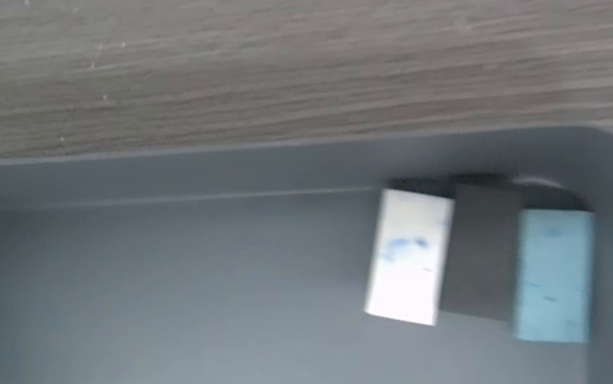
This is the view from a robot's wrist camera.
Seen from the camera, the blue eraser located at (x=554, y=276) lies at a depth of 15.8 centimetres.
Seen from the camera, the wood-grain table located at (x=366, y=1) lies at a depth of 19.7 centimetres.
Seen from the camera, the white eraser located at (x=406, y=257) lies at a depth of 16.8 centimetres.
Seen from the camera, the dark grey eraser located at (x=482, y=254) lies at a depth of 16.4 centimetres.
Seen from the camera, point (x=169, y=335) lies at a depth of 19.7 centimetres.
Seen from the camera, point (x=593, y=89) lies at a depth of 17.5 centimetres.
